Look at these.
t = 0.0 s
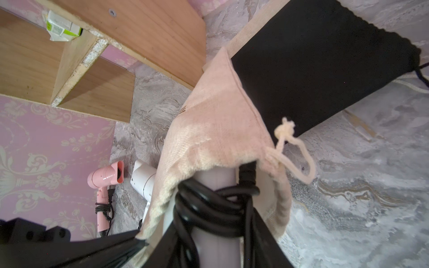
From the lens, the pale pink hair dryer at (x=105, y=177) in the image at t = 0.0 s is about 502 millimetres away.
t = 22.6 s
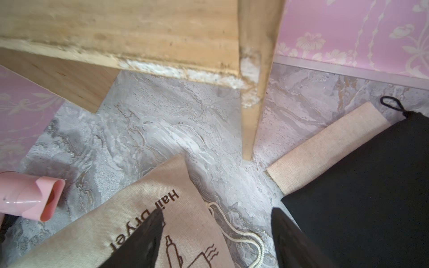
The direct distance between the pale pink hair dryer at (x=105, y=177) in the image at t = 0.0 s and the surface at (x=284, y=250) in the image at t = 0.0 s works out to 545 millimetres.
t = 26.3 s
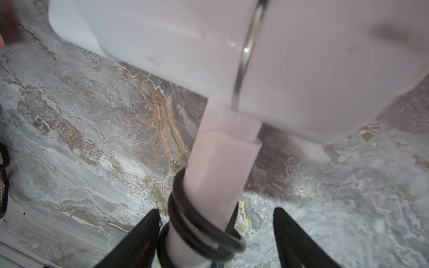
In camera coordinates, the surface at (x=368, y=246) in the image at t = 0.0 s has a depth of 173 millimetres.
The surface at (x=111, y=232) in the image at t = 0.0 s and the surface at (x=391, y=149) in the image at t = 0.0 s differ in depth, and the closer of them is the surface at (x=391, y=149) in the image at t = 0.0 s.
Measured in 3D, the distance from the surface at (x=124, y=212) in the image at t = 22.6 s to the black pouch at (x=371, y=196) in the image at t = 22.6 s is 326 millimetres.
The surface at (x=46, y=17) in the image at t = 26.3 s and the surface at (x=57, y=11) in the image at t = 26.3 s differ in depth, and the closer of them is the surface at (x=57, y=11) in the image at t = 26.3 s.
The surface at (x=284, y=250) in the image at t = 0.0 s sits 220 millimetres from the camera.
